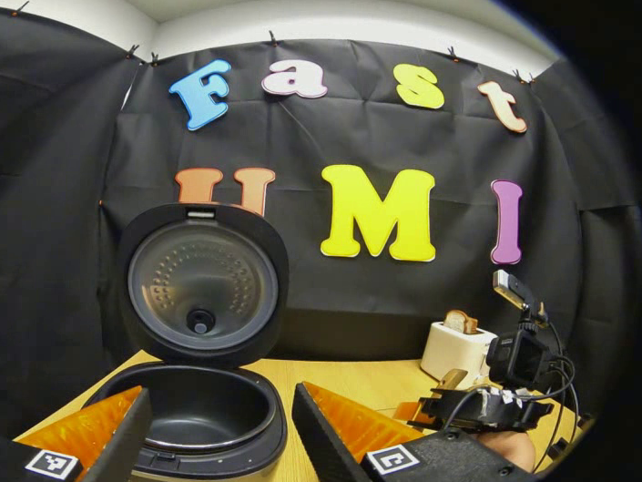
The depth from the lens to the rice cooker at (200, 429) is 27.3cm.
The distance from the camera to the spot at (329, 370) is 70.8cm.
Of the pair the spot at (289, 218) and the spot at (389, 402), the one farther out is the spot at (289, 218).
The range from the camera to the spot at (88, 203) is 70.3cm.
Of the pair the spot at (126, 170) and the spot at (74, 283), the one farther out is the spot at (126, 170).
